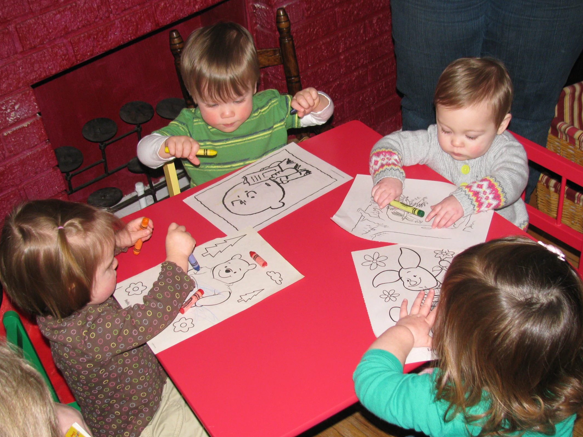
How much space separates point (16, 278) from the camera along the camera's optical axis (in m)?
0.92

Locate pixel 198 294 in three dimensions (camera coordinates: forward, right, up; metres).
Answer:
(0.99, -0.18, -0.14)

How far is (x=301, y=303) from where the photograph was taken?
95 centimetres

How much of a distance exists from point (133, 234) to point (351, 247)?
1.56 feet

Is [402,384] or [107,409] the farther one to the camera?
[107,409]

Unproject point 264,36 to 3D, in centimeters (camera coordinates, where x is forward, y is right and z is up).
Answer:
(193, -10, 67)

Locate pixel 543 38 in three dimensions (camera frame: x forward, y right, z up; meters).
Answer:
(1.35, 0.65, 0.47)

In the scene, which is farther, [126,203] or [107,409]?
[126,203]

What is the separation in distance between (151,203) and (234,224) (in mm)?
1188

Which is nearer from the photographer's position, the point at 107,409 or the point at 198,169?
the point at 107,409

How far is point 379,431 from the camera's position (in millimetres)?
1487

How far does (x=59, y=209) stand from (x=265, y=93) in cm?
82

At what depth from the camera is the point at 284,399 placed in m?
0.80

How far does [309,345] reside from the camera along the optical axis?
34.6 inches

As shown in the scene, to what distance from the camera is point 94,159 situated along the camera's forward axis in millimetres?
2008

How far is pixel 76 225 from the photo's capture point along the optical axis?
94 centimetres

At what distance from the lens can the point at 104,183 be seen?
2072mm

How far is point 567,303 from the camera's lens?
722 millimetres

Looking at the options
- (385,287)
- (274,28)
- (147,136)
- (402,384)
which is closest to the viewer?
(402,384)

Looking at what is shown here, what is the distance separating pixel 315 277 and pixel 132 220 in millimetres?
459

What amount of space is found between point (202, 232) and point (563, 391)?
29.3 inches

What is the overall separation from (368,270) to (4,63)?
44.4 inches

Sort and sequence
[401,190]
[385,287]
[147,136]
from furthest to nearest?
[147,136]
[401,190]
[385,287]
